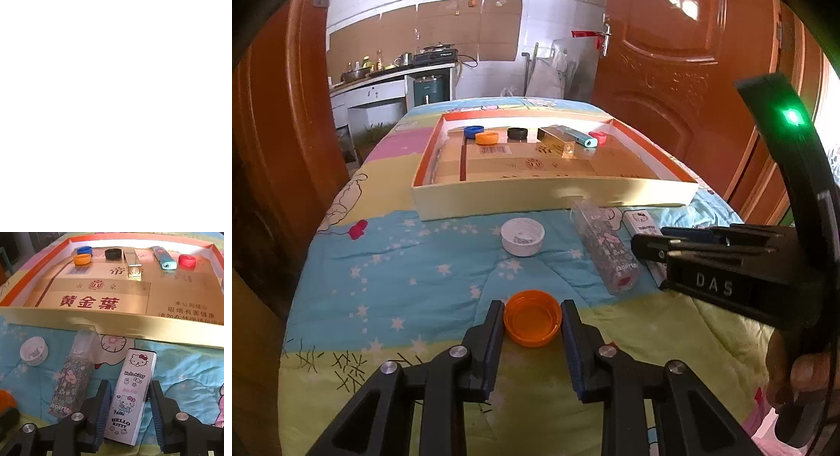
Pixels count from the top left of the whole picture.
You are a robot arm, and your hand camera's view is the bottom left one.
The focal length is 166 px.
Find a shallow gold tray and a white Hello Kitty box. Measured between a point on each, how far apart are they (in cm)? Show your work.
Shallow gold tray: at (108, 326), depth ≈ 15.3 cm
White Hello Kitty box: at (132, 397), depth ≈ 11.7 cm
Offset across the image ≈ 6.0 cm
Depth offset = 15.3 − 11.7 = 3.6 cm
Total distance = √(offset across the image² + depth offset²) = √(6.0² + 3.6²) = 7.0 cm
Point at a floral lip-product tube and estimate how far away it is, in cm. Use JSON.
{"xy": [73, 381], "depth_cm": 11.8}
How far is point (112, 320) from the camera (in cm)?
14.6
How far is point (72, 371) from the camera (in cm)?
12.3
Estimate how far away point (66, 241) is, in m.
0.282
